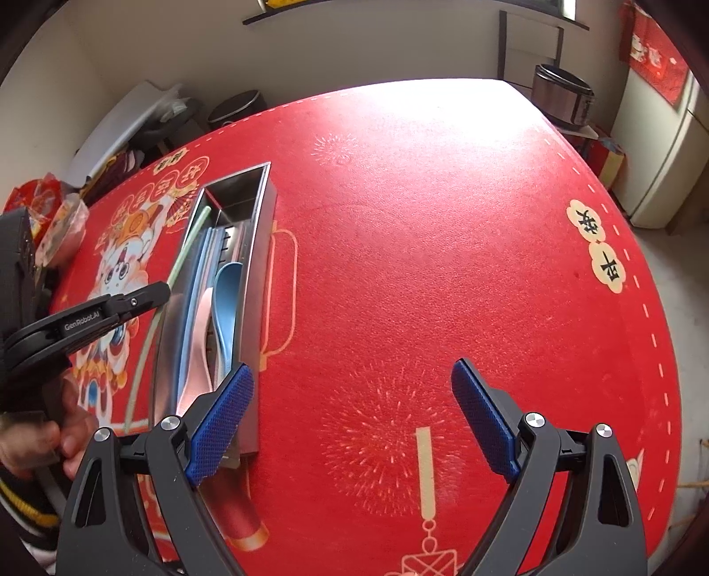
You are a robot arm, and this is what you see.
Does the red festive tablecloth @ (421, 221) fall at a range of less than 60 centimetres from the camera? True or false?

True

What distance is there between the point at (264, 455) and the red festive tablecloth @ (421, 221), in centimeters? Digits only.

24.0

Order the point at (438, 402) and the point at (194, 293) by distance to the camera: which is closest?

point at (438, 402)

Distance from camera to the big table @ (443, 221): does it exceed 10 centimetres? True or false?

True

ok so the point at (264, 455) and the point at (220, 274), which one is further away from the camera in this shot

point at (220, 274)

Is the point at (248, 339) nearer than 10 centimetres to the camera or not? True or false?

False

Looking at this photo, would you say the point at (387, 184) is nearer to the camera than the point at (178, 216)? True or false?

True

